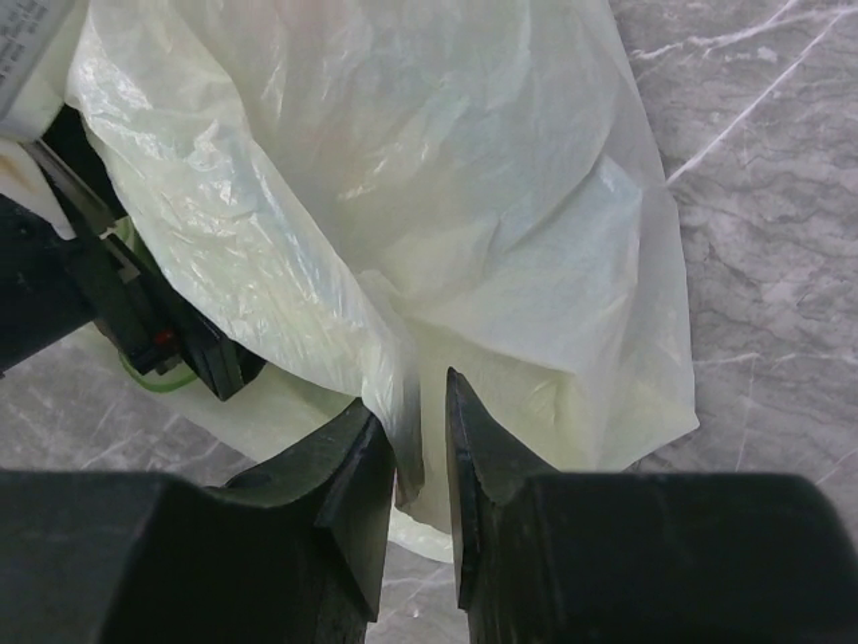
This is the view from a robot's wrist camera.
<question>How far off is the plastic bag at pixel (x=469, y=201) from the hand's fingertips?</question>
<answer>11.4 cm.</answer>
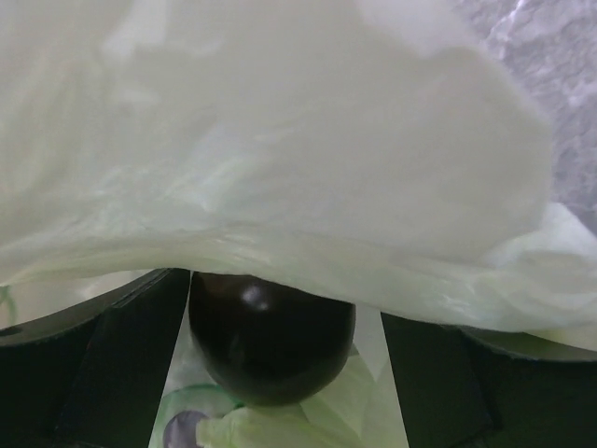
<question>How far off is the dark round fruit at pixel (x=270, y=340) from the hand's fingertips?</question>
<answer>3.4 cm.</answer>
